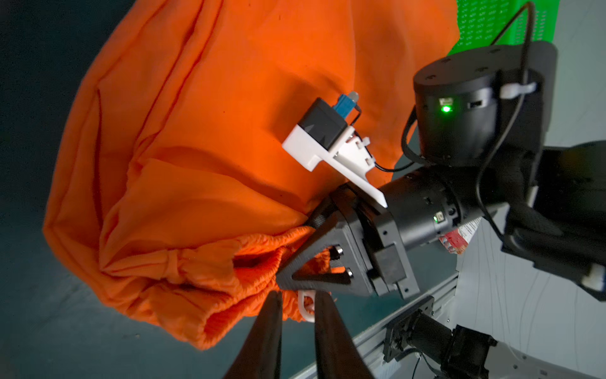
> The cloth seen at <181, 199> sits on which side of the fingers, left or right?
Hmm, left.
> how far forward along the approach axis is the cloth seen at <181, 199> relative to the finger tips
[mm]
Around 43 millimeters forward.
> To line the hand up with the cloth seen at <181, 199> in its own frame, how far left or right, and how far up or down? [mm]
The gripper should go 68 millimeters left and 26 millimeters up.
